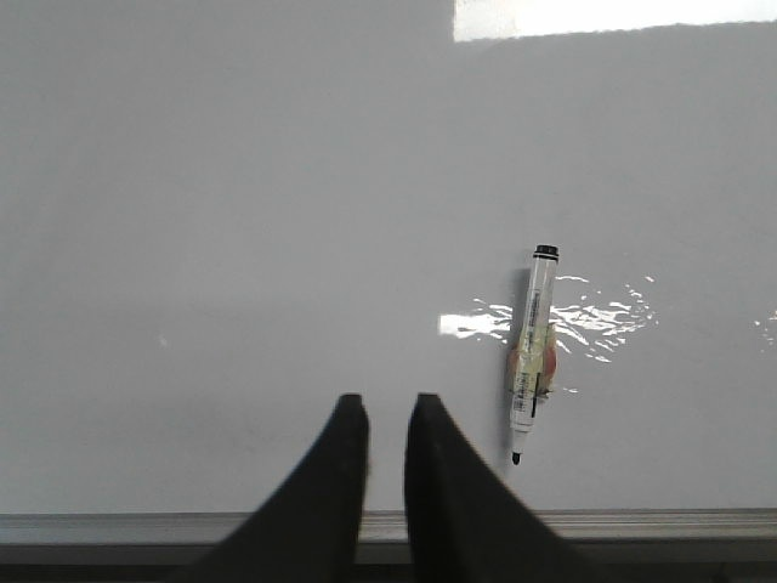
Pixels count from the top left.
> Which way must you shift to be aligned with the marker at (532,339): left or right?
right
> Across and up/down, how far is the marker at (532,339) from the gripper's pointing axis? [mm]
92 right, then 100 down
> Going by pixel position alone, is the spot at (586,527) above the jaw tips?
no
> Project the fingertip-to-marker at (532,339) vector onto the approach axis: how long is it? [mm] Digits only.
233
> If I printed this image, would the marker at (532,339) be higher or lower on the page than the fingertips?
higher
